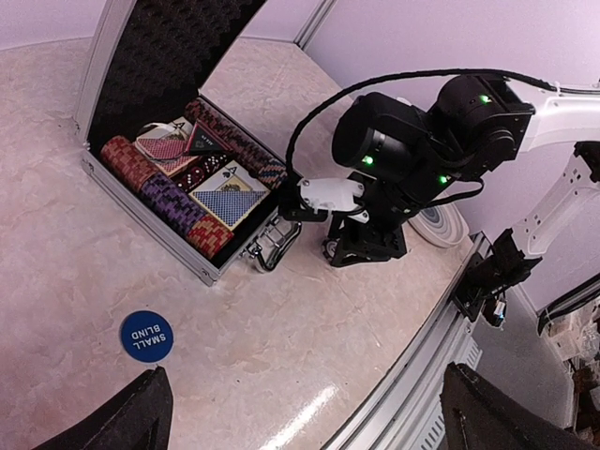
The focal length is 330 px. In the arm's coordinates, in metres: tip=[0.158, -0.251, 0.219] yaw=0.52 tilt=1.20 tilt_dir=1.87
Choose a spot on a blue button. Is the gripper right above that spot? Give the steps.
Blue button: pixel (146, 335)
Where the gripper would land: (181, 422)
Gap right in the picture ~ -0.042 m
Gap up in the picture ~ 0.073 m
Picture right, in the arm's axes = (cos(yaw), sin(yaw)) = (cos(0.52), sin(0.52)) = (0.868, 0.497)
Picture up, in the arm's axes = (-sin(yaw), cos(yaw)) = (-0.497, 0.868)
Move = gap right * picture right + gap up * picture up = -0.042 * (0.868, 0.497) + 0.073 * (-0.497, 0.868) = (-0.073, 0.042) m
New position = tip + move = (0.158, -0.251) + (-0.073, 0.042) = (0.085, -0.209) m
Distance to move = sqrt((-0.073)**2 + 0.042**2) = 0.084 m
Lined up (within 0.02 m)? 0.084 >= 0.02, so no
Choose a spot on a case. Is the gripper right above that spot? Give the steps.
Case: pixel (157, 49)
Where the gripper would land: (181, 422)
Gap right in the picture ~ -0.125 m
Gap up in the picture ~ 0.291 m
Picture right, in the arm's axes = (cos(yaw), sin(yaw)) = (cos(0.52), sin(0.52)) = (0.868, 0.497)
Picture up, in the arm's axes = (-sin(yaw), cos(yaw)) = (-0.497, 0.868)
Move = gap right * picture right + gap up * picture up = -0.125 * (0.868, 0.497) + 0.291 * (-0.497, 0.868) = (-0.253, 0.190) m
New position = tip + move = (0.158, -0.251) + (-0.253, 0.190) = (-0.095, -0.061) m
Distance to move = sqrt((-0.253)**2 + 0.190**2) = 0.316 m
Lined up (within 0.02 m)? 0.316 >= 0.02, so no
